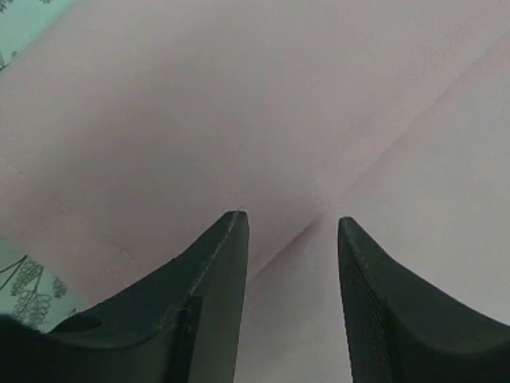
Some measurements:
(1) From the wrist camera view, how far is the pink fabric at (278,30) from the fingertips in m?
Solution: Approx. 0.058 meters
